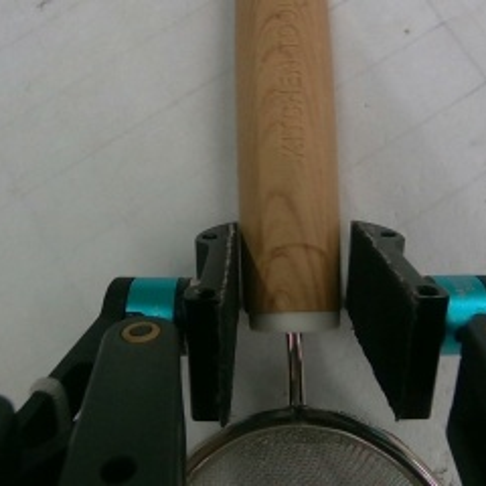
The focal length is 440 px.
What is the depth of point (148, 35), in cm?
11.9
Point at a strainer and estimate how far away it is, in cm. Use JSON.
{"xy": [298, 444], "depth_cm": 8.5}
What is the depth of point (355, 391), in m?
0.107
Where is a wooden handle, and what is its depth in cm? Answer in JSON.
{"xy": [286, 114], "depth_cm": 9.8}
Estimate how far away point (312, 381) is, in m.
0.107
